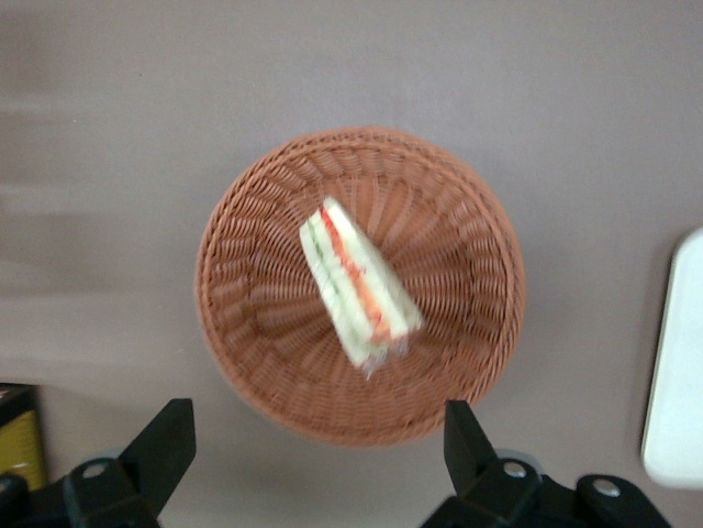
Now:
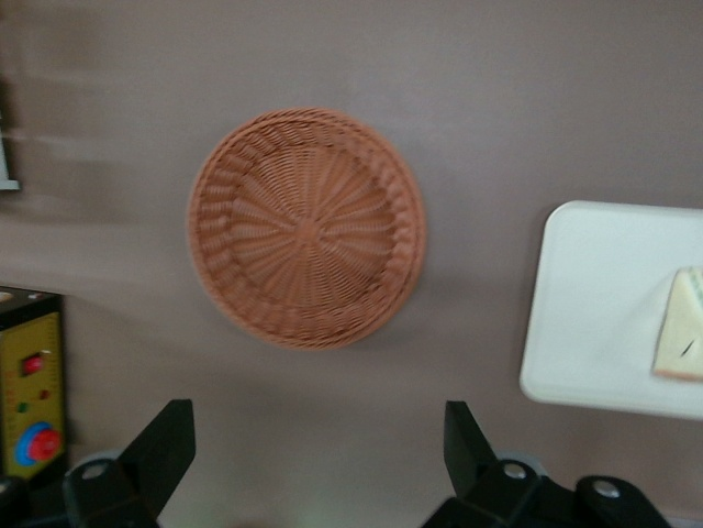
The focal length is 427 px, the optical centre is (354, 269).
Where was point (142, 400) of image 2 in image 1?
hidden
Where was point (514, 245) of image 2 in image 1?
[629, 288]
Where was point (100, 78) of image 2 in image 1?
[62, 103]
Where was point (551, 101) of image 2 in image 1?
[680, 95]
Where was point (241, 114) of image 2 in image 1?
[256, 140]
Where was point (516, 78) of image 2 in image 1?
[630, 67]
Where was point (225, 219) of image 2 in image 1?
[244, 280]
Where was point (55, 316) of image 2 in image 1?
[29, 416]
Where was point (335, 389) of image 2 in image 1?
[399, 481]
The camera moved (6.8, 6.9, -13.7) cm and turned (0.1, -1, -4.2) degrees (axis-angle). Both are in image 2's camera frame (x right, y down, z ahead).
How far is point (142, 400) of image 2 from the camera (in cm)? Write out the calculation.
Match in image 1: hidden, so can't triangulate
Depth ~ 64.9 cm
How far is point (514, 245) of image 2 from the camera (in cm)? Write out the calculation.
Match in image 1: (629, 288)
Lens distortion: small
Corrected for the turn = (629, 288) rotated by (-0.1, 1, 4.2) degrees = (637, 310)
Shift in x = 637 - 514 = 123 px
Pixels from centre = 637 - 354 = 283 px
Depth = (focal length * move right - pixels from centre * move ahead) / shift = (427 * 6.8 - 283 * (-13.7)) / 123 = (2903.6 - (-3877.1)) / 123 = 6780.7 / 123 = 55.1 cm
